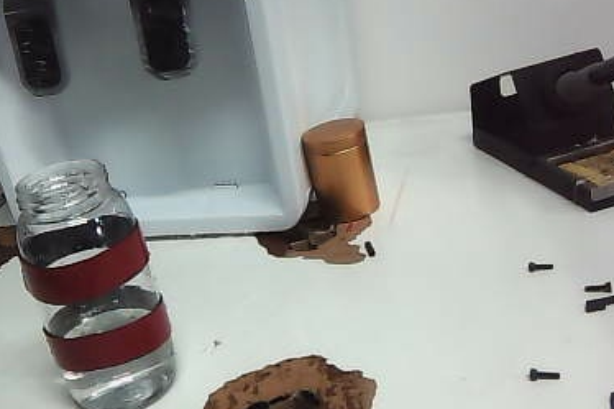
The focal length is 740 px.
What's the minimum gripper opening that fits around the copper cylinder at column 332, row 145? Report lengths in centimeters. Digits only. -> 4.5
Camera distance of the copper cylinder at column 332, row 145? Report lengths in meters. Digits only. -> 0.530
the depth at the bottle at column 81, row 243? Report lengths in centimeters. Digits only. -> 36.0
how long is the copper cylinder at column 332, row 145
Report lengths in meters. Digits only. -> 0.072
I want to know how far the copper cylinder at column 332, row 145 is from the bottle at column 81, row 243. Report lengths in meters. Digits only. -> 0.237
